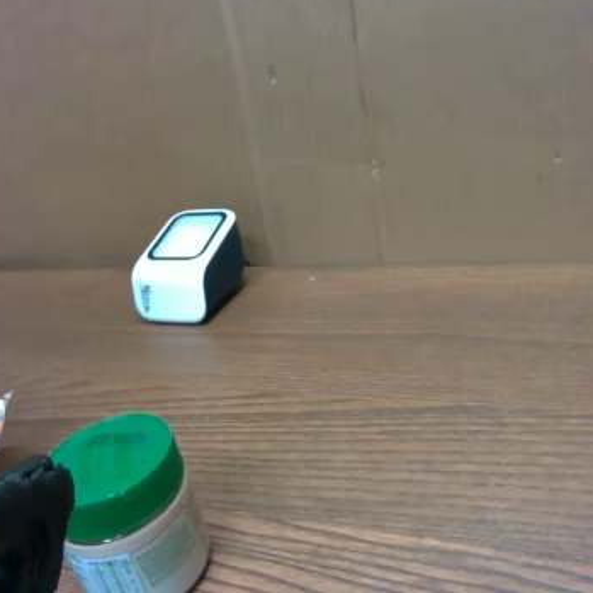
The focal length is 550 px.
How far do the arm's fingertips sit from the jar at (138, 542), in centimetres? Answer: ~21.3 cm
